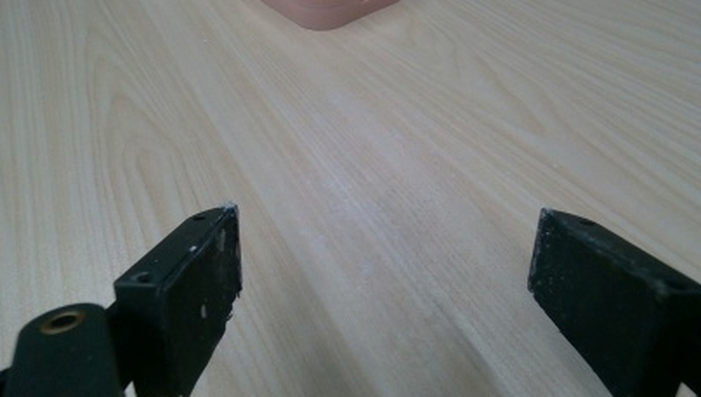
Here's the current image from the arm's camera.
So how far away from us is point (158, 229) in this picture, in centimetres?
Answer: Its depth is about 15.1 cm.
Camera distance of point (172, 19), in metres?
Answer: I'd estimate 0.246 m.
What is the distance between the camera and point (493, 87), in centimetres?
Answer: Roughly 20.2 cm.
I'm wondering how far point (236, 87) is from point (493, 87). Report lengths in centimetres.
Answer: Approximately 13.8 cm.
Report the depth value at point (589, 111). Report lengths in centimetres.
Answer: The depth is 19.0 cm.
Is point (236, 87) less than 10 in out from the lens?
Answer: yes
